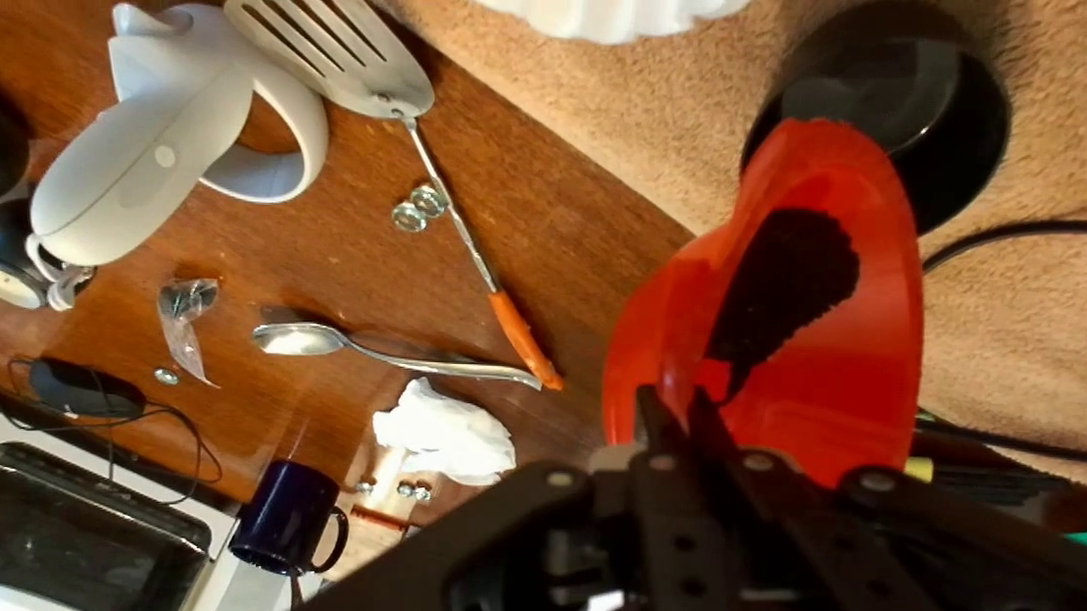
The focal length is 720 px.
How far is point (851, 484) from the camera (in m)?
0.120
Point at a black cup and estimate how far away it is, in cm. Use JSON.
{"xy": [288, 512], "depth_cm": 75.0}
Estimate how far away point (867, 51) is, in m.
0.253
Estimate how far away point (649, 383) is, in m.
0.164
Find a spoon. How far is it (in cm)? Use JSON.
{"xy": [283, 338], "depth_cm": 52.0}
